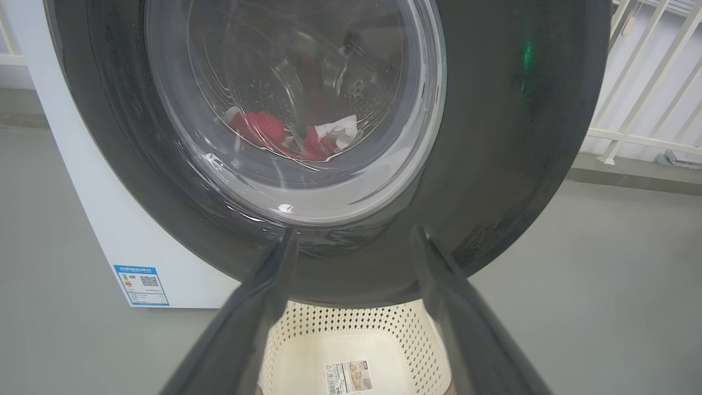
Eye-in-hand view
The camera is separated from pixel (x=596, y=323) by 0.658 m.
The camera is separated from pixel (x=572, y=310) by 0.683 m.
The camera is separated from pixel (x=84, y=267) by 0.622 m.
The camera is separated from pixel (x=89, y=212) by 0.407 m.
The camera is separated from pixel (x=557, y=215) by 1.000 m.
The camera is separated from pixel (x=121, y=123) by 0.297 m.
